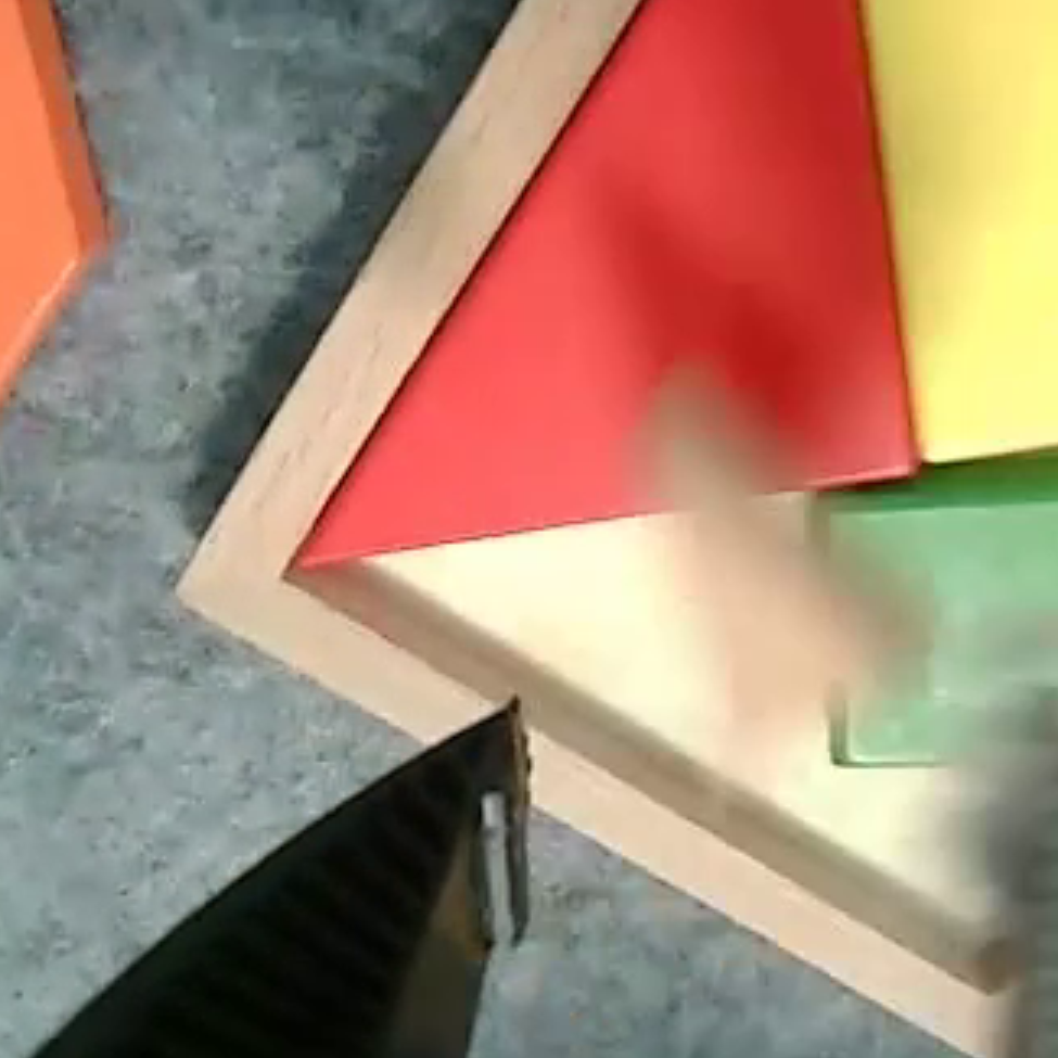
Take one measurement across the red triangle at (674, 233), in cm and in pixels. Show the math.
Actual span ≈ 4.3 cm
Edges: (550, 155), (903, 377)
Span in pixels = √((903 − 550)² + (377 − 155)²) = 417 px
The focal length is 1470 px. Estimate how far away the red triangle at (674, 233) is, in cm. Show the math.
Depth = focal length × actual span ÷ span in pixels = 1470 × 4.3 ÷ 417 = 15.2 cm
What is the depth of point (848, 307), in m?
0.150
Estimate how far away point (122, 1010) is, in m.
0.093
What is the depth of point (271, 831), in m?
0.197
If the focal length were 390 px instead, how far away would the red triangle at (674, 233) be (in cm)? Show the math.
Depth = focal length × actual span ÷ span in pixels = 390 × 4.3 ÷ 417 = 4.0 cm
